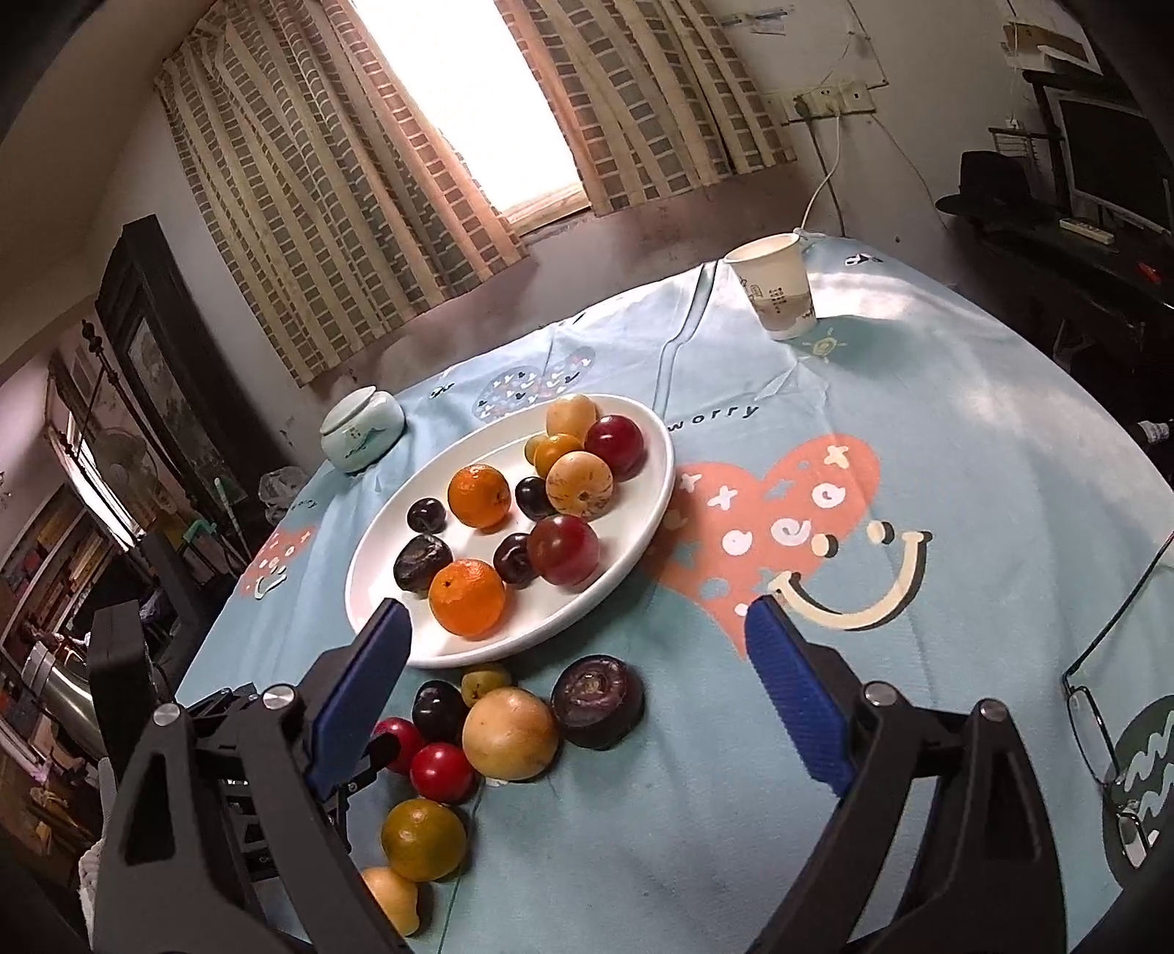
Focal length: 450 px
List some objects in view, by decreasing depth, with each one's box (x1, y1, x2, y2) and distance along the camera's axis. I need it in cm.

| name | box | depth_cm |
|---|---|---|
| white ceramic jar | [320, 386, 405, 474] | 57.3 |
| dark purple fruit | [406, 498, 447, 534] | 34.8 |
| yellow round fruit | [546, 394, 598, 443] | 34.7 |
| paper cup | [724, 233, 817, 341] | 32.2 |
| yellow round fruit | [533, 434, 583, 479] | 31.6 |
| dark purple fruit | [514, 476, 558, 522] | 29.8 |
| dark purple fruit | [393, 534, 453, 593] | 29.4 |
| yellow round fruit | [545, 451, 613, 520] | 27.5 |
| dark purple fruit | [493, 533, 536, 586] | 26.0 |
| white oval plate | [345, 395, 675, 669] | 24.6 |
| dark purple fruit | [412, 680, 469, 745] | 19.6 |
| dark purple fruit | [551, 655, 643, 750] | 17.4 |
| red cherry tomato | [409, 743, 474, 804] | 16.8 |
| yellow round fruit | [380, 798, 467, 883] | 13.5 |

